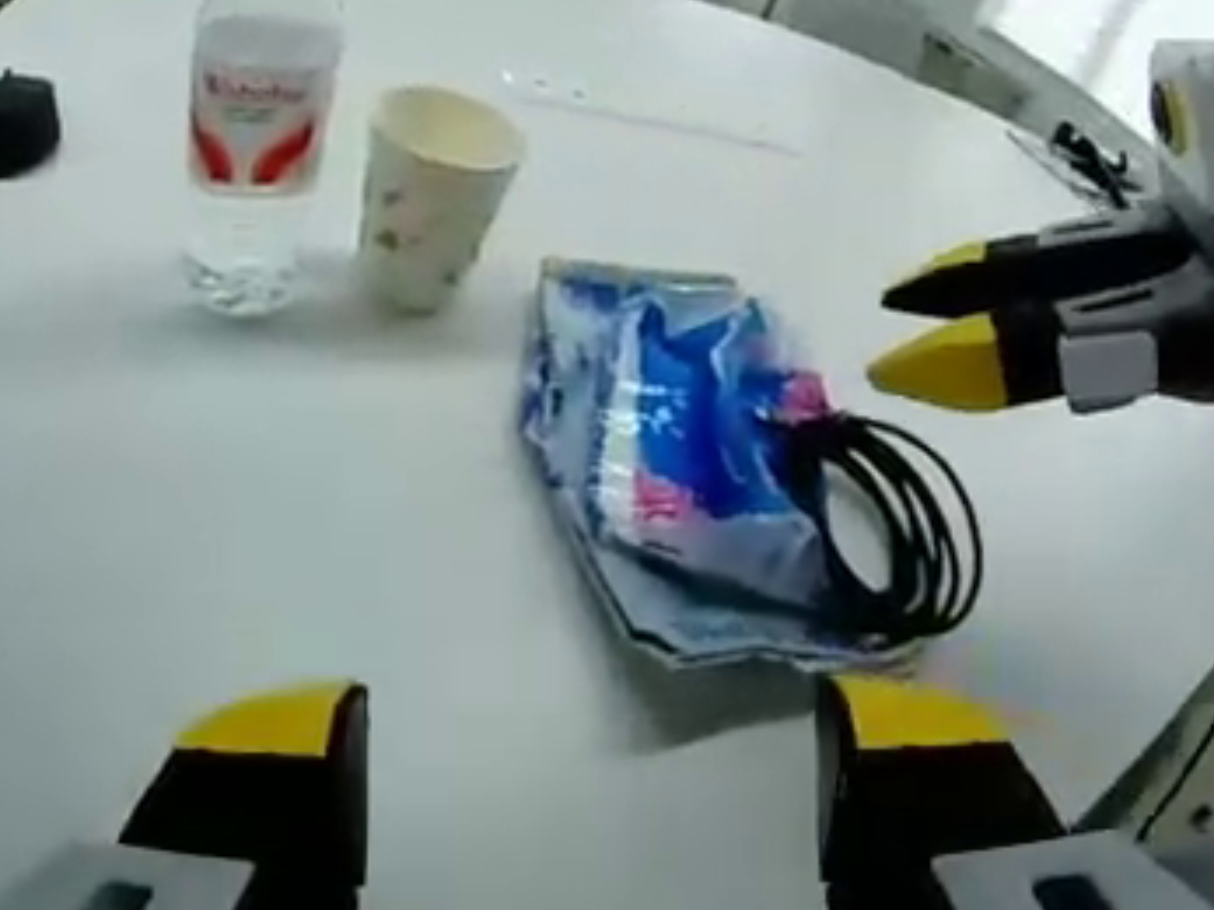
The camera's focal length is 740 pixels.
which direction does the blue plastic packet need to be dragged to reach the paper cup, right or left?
left
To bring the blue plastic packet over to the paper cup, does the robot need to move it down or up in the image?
up
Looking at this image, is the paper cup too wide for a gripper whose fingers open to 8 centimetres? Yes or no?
no
